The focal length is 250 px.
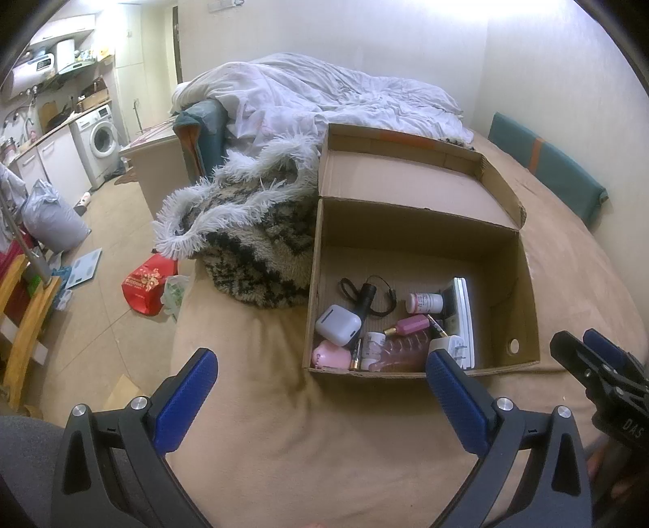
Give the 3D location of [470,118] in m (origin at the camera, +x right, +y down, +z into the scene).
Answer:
(1.136, -1.199, 1.368)

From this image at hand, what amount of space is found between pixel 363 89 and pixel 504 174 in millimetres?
936

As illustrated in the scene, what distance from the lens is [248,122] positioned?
0.48 metres

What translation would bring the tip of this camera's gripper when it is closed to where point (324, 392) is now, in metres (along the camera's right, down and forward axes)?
(0.004, 0.099, 0.134)

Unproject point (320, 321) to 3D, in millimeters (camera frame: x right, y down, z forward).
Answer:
(-1, 56, 298)

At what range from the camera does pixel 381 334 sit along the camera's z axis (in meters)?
0.29

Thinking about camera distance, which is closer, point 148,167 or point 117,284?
point 148,167

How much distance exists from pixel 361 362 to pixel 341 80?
1495mm

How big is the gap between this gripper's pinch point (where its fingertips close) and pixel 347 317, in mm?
157

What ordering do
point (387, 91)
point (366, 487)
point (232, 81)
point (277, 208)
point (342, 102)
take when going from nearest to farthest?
point (366, 487)
point (277, 208)
point (232, 81)
point (342, 102)
point (387, 91)

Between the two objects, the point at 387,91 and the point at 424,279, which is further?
the point at 387,91

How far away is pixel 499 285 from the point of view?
306 millimetres

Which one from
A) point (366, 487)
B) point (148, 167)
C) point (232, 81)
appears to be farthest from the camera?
point (148, 167)

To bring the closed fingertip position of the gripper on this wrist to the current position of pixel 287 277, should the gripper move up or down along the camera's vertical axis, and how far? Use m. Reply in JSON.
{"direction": "up", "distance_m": 0.033}

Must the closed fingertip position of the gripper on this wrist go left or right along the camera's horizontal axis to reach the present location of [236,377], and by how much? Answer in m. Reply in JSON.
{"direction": "left", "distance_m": 0.102}

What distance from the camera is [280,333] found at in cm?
31.3

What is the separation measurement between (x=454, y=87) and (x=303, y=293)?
189.2 cm

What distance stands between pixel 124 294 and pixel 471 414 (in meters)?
1.13

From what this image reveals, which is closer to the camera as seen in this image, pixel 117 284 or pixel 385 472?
pixel 385 472

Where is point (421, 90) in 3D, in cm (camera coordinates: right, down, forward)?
(64.9, -120.3, 119.3)

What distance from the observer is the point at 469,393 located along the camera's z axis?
0.07 meters

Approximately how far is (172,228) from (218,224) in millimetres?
114

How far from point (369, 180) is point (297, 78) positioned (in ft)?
3.95

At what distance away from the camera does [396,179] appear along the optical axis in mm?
312

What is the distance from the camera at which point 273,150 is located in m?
0.32

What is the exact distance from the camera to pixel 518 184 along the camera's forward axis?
2.424 ft

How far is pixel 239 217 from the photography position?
320 millimetres
